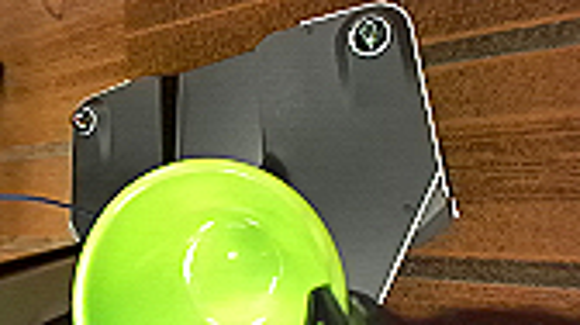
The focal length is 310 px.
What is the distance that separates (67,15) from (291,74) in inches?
38.59

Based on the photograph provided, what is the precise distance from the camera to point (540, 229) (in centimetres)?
57.0

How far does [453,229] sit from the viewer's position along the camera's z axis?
61.9 centimetres

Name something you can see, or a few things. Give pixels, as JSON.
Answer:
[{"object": "yellow-green bowl", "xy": [208, 254]}]

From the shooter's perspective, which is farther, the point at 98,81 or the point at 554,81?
the point at 98,81

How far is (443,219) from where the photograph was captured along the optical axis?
14.81 inches

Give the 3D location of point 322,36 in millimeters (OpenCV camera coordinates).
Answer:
(47, -176, 435)

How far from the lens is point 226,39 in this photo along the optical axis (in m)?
0.808

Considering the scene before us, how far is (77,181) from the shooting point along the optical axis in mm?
611

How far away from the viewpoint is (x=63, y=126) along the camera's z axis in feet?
3.290

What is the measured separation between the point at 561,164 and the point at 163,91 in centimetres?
72.8

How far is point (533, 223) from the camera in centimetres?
57.4

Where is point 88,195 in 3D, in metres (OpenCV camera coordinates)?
(-0.387, 0.063, 0.600)

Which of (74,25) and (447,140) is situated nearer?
(447,140)

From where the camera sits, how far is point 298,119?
44.2 cm

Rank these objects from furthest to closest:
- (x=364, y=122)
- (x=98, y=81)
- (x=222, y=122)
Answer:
1. (x=98, y=81)
2. (x=222, y=122)
3. (x=364, y=122)

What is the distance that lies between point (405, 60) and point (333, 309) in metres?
0.372

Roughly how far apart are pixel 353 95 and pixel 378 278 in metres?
0.233
